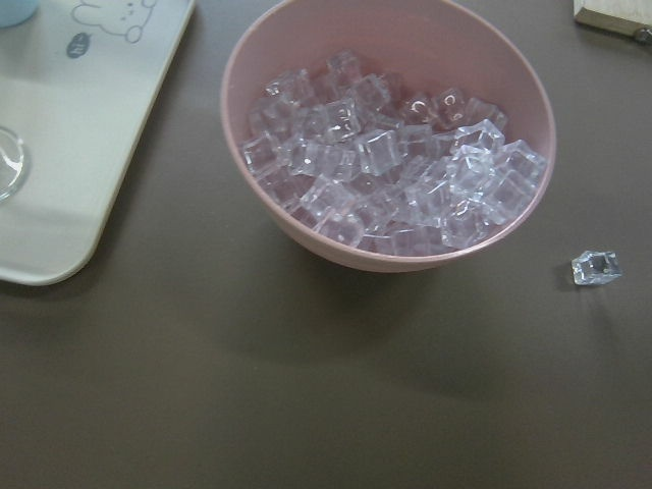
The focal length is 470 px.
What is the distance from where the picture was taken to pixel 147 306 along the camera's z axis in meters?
0.299

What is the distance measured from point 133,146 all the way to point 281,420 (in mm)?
212

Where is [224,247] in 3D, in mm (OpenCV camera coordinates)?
(-69, 0, 320)

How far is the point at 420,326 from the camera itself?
0.312 m

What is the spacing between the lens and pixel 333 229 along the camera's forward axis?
0.855 ft

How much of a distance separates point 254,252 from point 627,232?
0.917 feet

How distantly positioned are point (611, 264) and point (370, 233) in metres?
0.199

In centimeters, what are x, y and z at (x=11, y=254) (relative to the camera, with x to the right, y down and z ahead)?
(-19.7, 0.4, 29.6)

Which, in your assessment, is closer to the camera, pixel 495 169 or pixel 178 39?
pixel 495 169

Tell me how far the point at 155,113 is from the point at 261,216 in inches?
4.59

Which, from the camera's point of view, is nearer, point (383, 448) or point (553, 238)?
point (383, 448)

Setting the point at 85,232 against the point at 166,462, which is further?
the point at 85,232

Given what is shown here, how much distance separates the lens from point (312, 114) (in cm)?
29.4

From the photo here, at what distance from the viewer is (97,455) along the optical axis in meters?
0.262

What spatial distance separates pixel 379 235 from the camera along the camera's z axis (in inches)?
10.36

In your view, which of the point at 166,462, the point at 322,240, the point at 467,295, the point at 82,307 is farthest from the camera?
the point at 467,295

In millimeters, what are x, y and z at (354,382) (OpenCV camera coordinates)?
(17, 84, 293)

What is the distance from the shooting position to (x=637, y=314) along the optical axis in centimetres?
33.2

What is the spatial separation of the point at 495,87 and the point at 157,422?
0.287 metres

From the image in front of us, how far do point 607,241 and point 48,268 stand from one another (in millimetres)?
388

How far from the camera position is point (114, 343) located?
0.287 meters

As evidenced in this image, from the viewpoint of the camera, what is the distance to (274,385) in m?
0.287

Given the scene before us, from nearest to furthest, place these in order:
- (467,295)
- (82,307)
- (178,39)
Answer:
(82,307) < (467,295) < (178,39)
